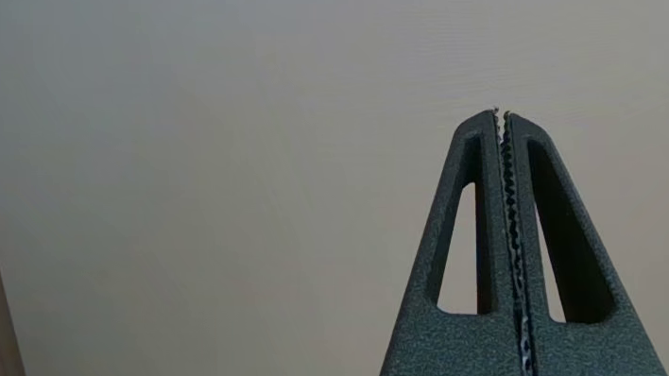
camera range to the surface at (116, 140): 61 cm.
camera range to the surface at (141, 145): 61 cm.
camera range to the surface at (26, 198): 66 cm.
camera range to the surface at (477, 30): 51 cm.
